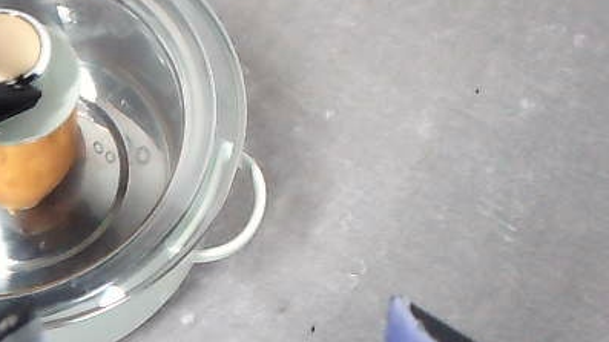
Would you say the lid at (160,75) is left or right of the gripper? left
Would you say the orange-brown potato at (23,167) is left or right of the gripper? left
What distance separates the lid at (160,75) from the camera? 411 millimetres
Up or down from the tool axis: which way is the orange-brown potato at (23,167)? down
